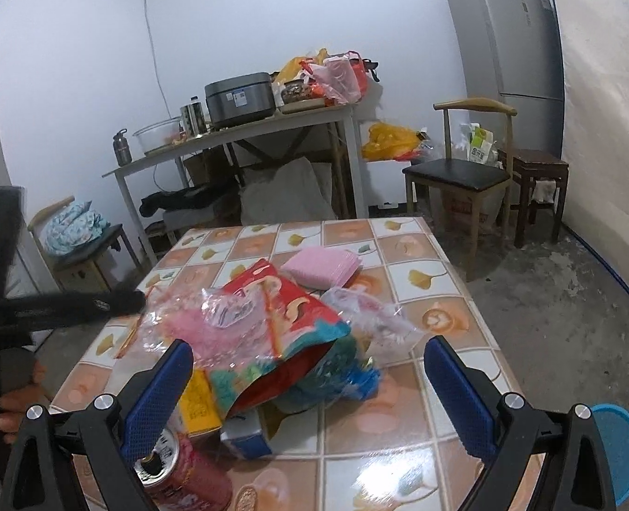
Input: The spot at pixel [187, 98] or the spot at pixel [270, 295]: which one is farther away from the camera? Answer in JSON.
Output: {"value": "spot at pixel [187, 98]"}
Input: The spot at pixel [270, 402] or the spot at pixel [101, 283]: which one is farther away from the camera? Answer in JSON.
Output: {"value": "spot at pixel [101, 283]"}
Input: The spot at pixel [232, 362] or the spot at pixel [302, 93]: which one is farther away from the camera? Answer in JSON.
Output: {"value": "spot at pixel [302, 93]"}
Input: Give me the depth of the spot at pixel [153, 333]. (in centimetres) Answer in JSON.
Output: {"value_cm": 21.4}
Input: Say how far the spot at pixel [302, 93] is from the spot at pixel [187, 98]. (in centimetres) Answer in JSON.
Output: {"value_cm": 167.7}
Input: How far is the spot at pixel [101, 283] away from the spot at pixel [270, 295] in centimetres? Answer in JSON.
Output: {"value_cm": 135.5}
